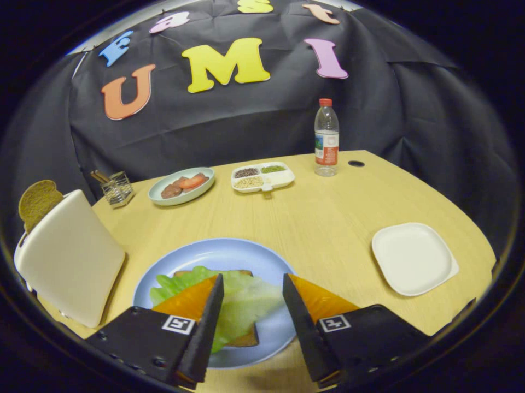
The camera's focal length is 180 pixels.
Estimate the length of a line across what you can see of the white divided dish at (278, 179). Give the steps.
Physical size ≈ 16.6 cm
Opposite edges: (231, 182), (292, 172)
Size in the image = √((292 − 231)² + (182 − 172)²) = 62 px
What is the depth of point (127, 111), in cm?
52.9
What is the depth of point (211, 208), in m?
0.37
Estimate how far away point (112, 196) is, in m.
0.41
